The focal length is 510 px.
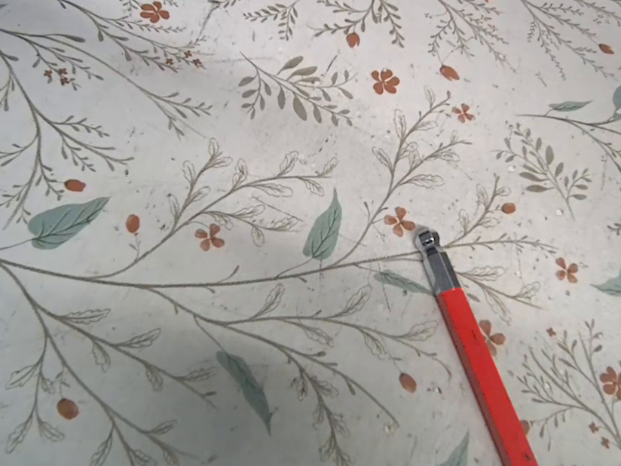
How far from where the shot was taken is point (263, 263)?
0.22 meters

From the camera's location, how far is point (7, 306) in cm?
20.6

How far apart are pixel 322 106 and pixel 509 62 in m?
0.12

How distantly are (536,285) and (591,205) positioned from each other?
5.8 cm

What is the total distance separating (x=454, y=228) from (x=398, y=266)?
35 millimetres

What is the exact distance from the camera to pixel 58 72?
0.828 feet

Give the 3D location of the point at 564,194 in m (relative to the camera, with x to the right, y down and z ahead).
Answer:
(0.132, -0.019, 0.256)

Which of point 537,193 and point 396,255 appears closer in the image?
point 396,255

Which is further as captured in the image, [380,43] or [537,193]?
[380,43]

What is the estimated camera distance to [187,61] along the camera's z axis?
264 millimetres

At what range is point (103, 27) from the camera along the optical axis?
267 millimetres

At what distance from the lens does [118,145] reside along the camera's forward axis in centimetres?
24.0

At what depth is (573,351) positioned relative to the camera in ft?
0.73

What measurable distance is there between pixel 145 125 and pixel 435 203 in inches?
5.66

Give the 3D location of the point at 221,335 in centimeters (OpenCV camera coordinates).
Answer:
(-3.5, 3.9, 21.0)

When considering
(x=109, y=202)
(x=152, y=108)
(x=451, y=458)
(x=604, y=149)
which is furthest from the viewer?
(x=604, y=149)

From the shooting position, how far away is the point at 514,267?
0.24 m

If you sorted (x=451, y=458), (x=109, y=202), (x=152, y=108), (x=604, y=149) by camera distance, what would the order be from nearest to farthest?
(x=451, y=458) < (x=109, y=202) < (x=152, y=108) < (x=604, y=149)

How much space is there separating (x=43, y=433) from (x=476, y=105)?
0.24m

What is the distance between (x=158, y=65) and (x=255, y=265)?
0.370 ft

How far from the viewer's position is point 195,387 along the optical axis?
20.0cm

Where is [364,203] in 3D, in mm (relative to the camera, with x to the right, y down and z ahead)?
(27, -13, 242)

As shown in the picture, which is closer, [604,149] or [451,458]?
[451,458]
